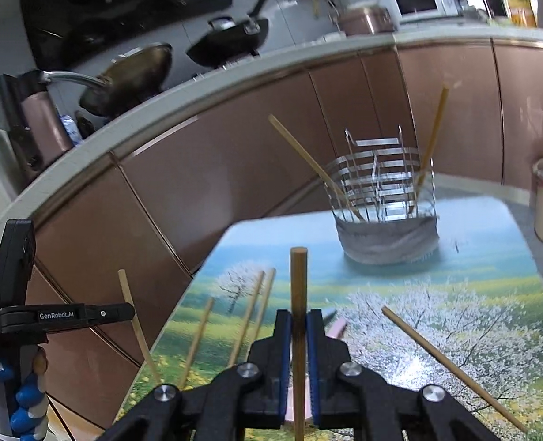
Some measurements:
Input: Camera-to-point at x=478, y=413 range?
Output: The point at x=478, y=413 sits about 147 millimeters away.
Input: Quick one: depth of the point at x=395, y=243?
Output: I'd estimate 321 millimeters.
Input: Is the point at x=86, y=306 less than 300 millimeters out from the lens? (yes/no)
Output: yes
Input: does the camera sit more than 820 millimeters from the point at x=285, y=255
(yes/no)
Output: no
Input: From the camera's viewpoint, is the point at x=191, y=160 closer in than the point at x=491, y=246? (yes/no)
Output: no
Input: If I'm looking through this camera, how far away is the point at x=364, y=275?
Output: Roughly 365 millimeters from the viewpoint.
